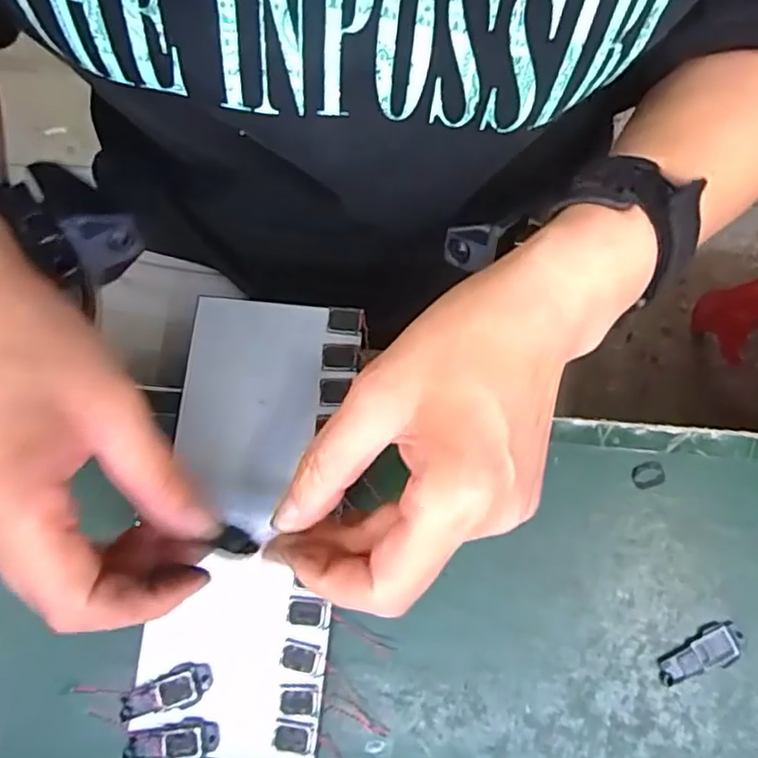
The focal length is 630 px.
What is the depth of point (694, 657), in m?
0.273
